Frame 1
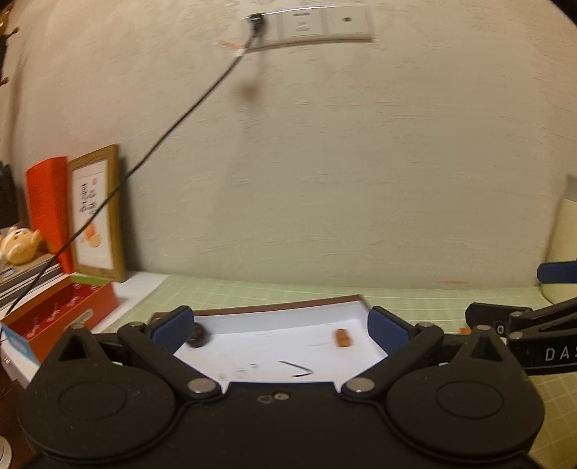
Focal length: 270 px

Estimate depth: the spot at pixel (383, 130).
43.4 centimeters.
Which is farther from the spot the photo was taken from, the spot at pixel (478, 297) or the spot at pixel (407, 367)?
The spot at pixel (478, 297).
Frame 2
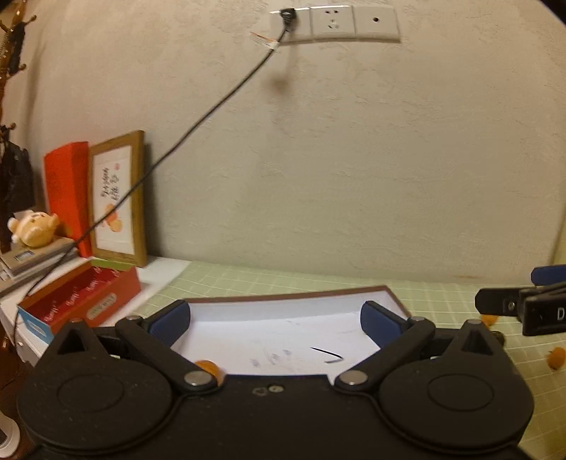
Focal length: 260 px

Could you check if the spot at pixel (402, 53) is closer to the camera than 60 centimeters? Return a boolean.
True
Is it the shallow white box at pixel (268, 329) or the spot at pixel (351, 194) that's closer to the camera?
The shallow white box at pixel (268, 329).
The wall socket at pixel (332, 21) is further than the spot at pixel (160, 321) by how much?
27.4 centimeters.
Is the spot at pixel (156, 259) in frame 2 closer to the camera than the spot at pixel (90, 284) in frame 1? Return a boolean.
False
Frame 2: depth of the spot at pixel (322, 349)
33.6 centimeters.
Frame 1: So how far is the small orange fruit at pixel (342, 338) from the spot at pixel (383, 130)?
36.2 centimeters.
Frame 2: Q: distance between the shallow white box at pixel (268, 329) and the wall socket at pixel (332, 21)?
57.8 centimeters.
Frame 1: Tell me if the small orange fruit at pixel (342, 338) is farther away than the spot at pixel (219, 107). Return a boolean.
False
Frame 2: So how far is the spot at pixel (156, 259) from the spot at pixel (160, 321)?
62.1 centimeters.
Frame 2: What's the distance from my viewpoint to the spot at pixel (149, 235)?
68.6 centimeters.
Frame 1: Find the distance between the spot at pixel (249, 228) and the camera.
55.9 centimeters.
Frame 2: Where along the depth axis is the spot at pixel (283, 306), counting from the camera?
40.0 centimeters.
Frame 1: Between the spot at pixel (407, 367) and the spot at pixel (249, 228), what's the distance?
50.8 centimeters.
